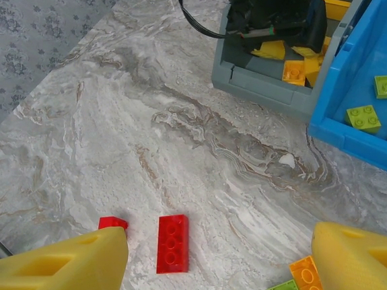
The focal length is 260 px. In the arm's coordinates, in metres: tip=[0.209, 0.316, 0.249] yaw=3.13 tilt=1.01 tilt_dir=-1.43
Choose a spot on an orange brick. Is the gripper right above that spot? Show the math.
Orange brick: pixel (305, 275)
Where the gripper would land: (270, 277)
Gap right in the image ≈ 0.037 m
Gap up in the image ≈ -0.001 m
Image right, in the arm's axes = (cos(yaw), sin(yaw)) = (cos(3.13), sin(3.13)) = (-1.000, 0.012)
Image up, in the arm's axes = (-sin(yaw), cos(yaw)) = (-0.012, -1.000)
Move = gap right × image right + gap up × image up = 0.037 × (-1.000, 0.012) + (-0.001) × (-0.012, -1.000) = (-0.037, 0.001) m
Goal = tip + move = (0.209, 0.316) + (-0.037, 0.001) = (0.172, 0.317) m
Length of the move = √((-0.037)² + 0.001²) = 0.037 m
Lined up (within 0.02 m)? 0.037 ≥ 0.02, so no
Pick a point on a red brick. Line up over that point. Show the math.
Red brick: pixel (172, 243)
Where the gripper would land: (270, 277)
Gap right in the image ≈ -0.106 m
Gap up in the image ≈ 0.038 m
Image right, in the arm's axes = (cos(yaw), sin(yaw)) = (cos(3.13), sin(3.13)) = (-1.000, 0.012)
Image up, in the arm's axes = (-sin(yaw), cos(yaw)) = (-0.012, -1.000)
Move = gap right × image right + gap up × image up = -0.106 × (-1.000, 0.012) + 0.038 × (-0.012, -1.000) = (0.106, -0.039) m
Goal = tip + move = (0.209, 0.316) + (0.106, -0.039) = (0.315, 0.277) m
Length of the move = √(0.106² + (-0.039)²) = 0.113 m
Lined up to begin with (within 0.02 m)? 0.113 ≥ 0.02, so no
